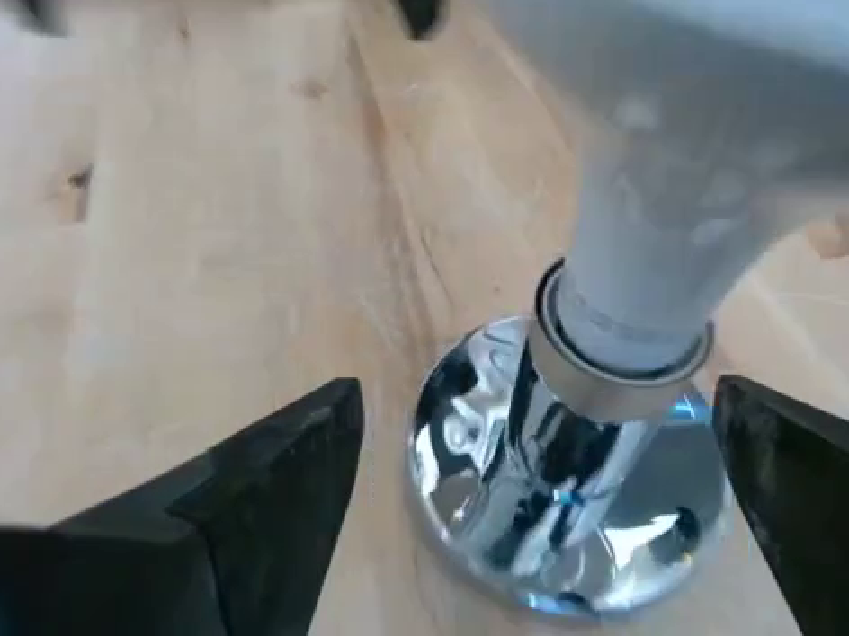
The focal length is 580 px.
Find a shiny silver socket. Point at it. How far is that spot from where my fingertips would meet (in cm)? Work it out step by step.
Where the fingertips would meet: pixel (546, 413), depth: about 10.9 cm
Shiny silver socket: pixel (571, 502), depth: about 15.7 cm
Forward = object depth - fingertip depth = 15.7 - 10.9 = 4.8 cm
Right of the fingertips: about 1.1 cm
Down from the fingertips: about 3.2 cm
Straight-line distance = sqrt(forward^2 + right^2 + down^2) = sqrt(4.8^2 + 1.1^2 + 3.2^2) = 5.9 cm
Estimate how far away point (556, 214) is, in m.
0.255
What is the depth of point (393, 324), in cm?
21.1
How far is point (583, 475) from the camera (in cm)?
14.7
